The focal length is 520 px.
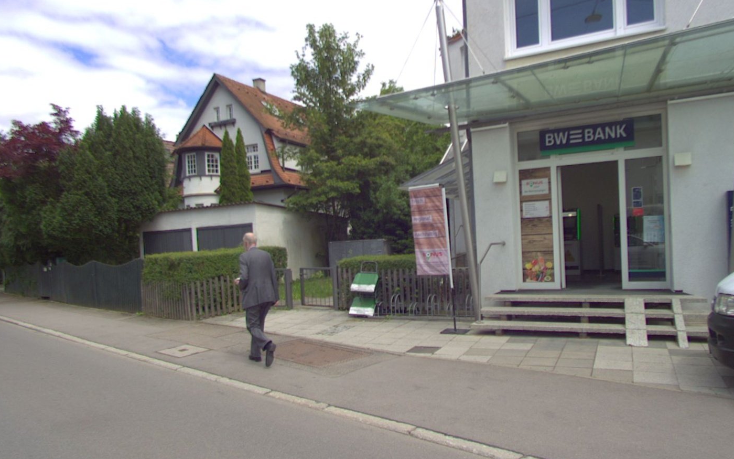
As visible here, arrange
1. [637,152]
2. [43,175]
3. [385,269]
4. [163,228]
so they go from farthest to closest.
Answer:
[163,228] → [43,175] → [385,269] → [637,152]

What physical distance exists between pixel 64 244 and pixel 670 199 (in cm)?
1714

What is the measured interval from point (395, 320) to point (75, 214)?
11.6 m

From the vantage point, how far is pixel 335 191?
56.3 ft

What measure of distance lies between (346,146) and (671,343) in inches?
525

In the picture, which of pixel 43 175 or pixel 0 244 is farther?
pixel 0 244

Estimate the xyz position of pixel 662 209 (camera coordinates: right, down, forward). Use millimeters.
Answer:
(5678, -374, 9979)

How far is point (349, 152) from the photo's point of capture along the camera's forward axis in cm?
1827

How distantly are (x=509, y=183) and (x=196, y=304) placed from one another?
22.1 ft

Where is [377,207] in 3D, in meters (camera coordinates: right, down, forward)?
(0.36, -0.71, 17.85)

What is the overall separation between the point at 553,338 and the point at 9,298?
19.7m

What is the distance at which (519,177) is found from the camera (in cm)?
954

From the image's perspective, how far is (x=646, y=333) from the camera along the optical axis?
674 cm

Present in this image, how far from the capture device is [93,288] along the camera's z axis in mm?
14751

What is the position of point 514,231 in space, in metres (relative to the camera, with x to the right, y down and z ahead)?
(2.61, 0.03, 9.22)

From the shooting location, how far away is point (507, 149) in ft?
30.2

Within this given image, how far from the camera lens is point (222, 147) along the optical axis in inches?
1114

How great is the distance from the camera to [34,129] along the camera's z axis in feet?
55.0

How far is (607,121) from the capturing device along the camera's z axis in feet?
28.6

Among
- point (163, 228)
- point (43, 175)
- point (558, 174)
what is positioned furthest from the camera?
point (163, 228)

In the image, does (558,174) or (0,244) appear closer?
(558,174)

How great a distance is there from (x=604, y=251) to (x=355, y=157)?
8471 millimetres

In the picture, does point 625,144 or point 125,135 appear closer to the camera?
point 625,144
